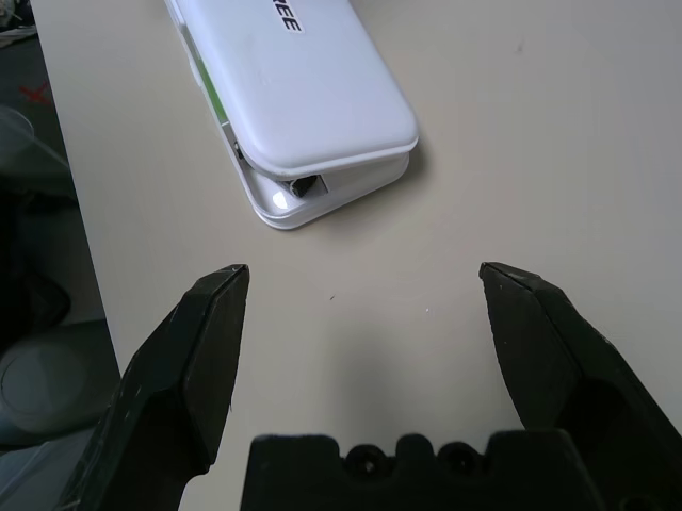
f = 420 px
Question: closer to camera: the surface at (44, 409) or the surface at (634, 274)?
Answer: The closer one is the surface at (634, 274).

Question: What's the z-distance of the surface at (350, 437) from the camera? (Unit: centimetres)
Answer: Its depth is about 19.3 cm.

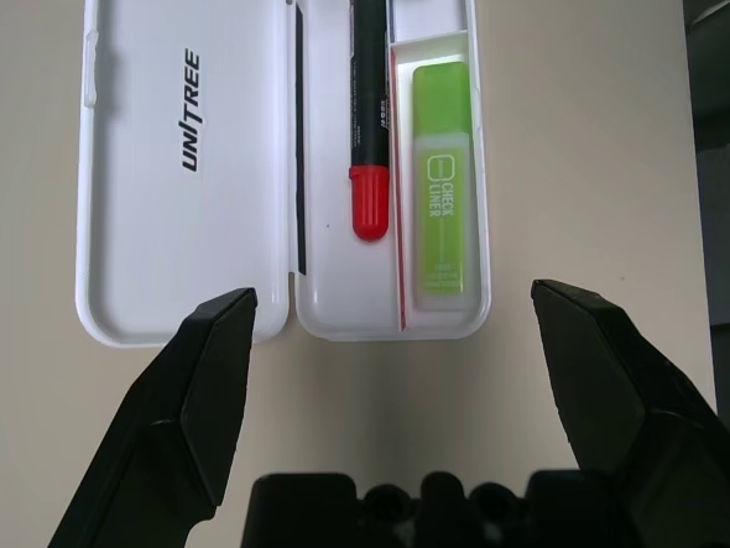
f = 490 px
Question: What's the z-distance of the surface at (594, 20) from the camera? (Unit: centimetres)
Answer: Its depth is about 22.1 cm.

